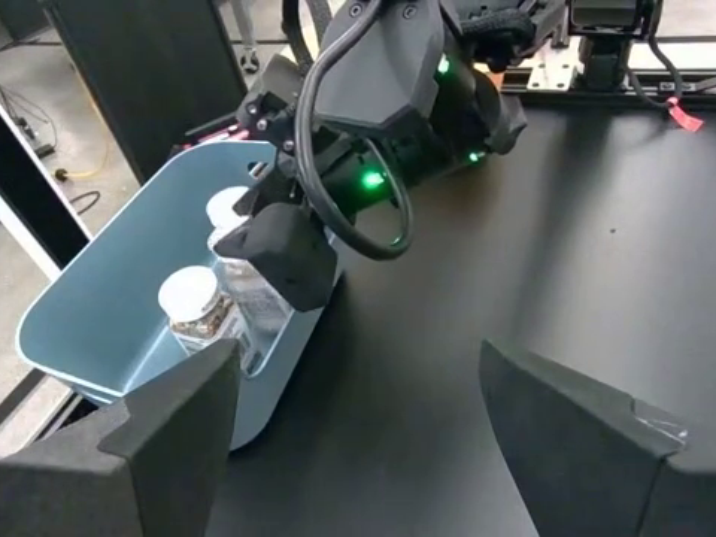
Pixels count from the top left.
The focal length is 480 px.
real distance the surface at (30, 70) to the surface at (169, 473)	500.4cm
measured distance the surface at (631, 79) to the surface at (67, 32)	147.8cm
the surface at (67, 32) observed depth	135.5cm
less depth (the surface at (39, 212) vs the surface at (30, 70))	The surface at (39, 212)
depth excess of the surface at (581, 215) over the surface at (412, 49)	29.6cm
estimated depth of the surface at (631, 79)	61.6cm
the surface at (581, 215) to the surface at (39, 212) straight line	129.5cm
